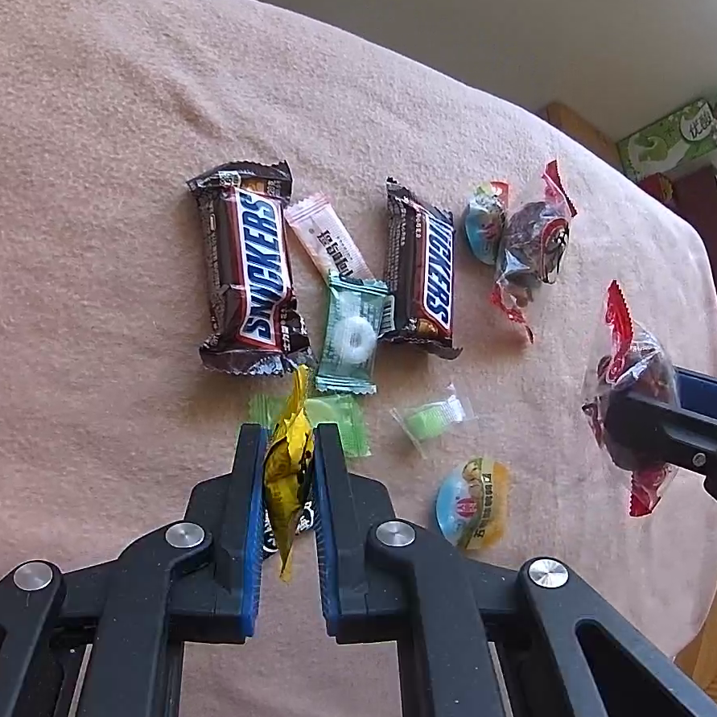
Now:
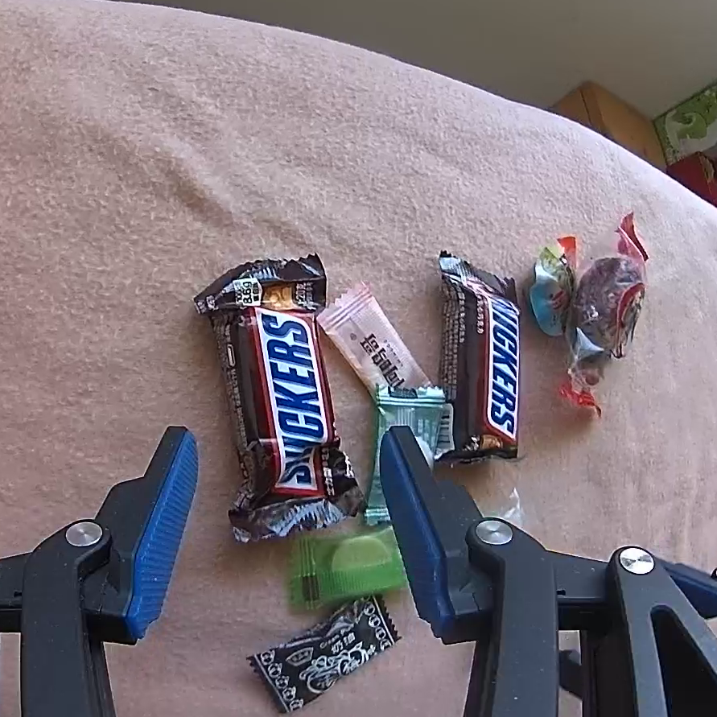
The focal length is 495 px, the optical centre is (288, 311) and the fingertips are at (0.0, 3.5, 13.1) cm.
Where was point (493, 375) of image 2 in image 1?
[429, 272]
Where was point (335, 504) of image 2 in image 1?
[291, 358]
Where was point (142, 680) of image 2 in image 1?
[102, 520]
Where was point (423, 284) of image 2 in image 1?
[372, 204]
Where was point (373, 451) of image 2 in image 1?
[324, 327]
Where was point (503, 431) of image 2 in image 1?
[438, 320]
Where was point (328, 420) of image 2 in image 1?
[288, 281]
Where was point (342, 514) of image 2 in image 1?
[296, 368]
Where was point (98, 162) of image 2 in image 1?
[119, 81]
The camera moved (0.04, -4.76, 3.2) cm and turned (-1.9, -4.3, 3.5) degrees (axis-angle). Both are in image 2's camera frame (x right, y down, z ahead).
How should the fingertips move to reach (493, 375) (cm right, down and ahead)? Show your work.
Same point in image 1: (429, 272)
Lens distortion: significant, but it mostly cancels in the depth
Without the rotation = (429, 272) rotated by (1.9, 4.3, -3.5) degrees = (467, 244)
Disparity in y = 244 - 375 = -131 px
Pixels from centre = 244 - 311 = -67 px
Depth = (focal length × move down - pixels from centre × move ahead) / disparity = (495 × (-4.76) - (-67) × 3.2) / (-131) = (-2356.2 - (-214.4)) / (-131) = -2141.8 / (-131) = 16.3 cm
Right of the camera ≈ 7.3 cm
Down from the camera ≈ 2.3 cm
From the fingertips = (right, down, depth) - fingertips = (7.3, 2.3, 16.3) - (0.0, 3.5, 13.1) = (7.3, -1.2, 3.2) cm
Would closing now pinch that exact spot? no
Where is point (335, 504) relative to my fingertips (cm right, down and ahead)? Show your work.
Same point in image 1: (291, 358)
Lens distortion: small
Without the rotation = (291, 358) rotated by (1.9, 4.3, -3.5) degrees = (331, 340)
Disparity in y = 340 - 504 = -164 px
Pixels from centre = 340 - 311 = 29 px
Depth = (focal length × move down - pixels from centre × move ahead) / disparity = (495 × (-4.76) - 29 × 3.2) / (-164) = (-2356.2 - 92.8) / (-164) = -2449 / (-164) = 14.9 cm
Right of the camera ≈ 1.5 cm
Down from the camera ≈ 6.1 cm
From the fingertips = (right, down, depth) - fingertips = (1.5, 6.1, 14.9) - (0.0, 3.5, 13.1) = (1.5, 2.6, 1.8) cm
Would closing now pinch that exact spot? no
